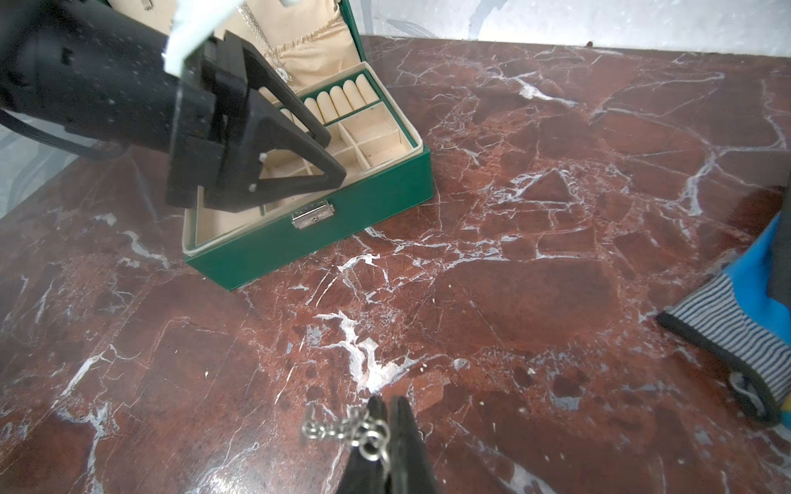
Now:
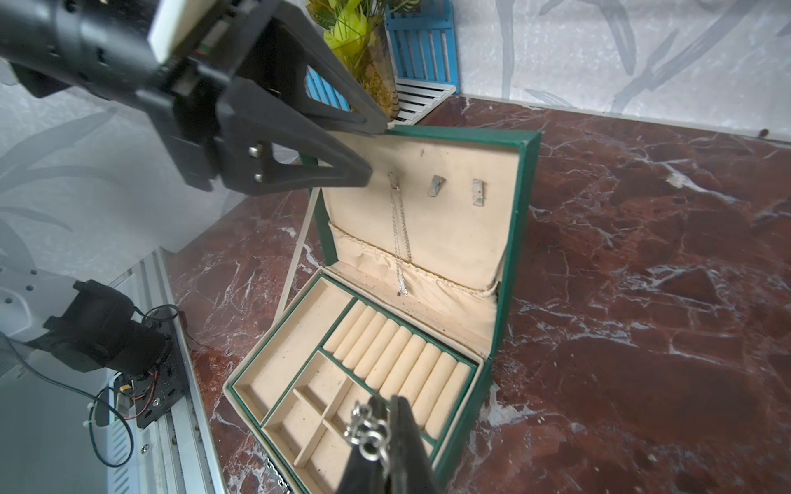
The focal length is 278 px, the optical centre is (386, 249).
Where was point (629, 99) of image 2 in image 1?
[482, 21]
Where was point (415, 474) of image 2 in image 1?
on the gripper
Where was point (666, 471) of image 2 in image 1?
[544, 380]
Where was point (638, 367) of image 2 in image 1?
[511, 281]
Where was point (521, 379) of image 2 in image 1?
[400, 328]
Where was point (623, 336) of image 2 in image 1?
[495, 253]
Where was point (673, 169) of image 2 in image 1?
[524, 82]
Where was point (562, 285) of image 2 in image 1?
[435, 214]
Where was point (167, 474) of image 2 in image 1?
out of view
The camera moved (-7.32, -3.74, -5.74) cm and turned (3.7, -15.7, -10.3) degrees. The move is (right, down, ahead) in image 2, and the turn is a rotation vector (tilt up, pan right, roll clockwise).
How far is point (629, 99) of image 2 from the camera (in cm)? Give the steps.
In image 1: (482, 21)
Lens distortion: small, but non-square pixels can throw off triangulation
Depth ≈ 44.7 cm
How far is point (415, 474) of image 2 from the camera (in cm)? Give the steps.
In image 1: it moves with the camera, so can't triangulate
Depth ≈ 6.2 cm
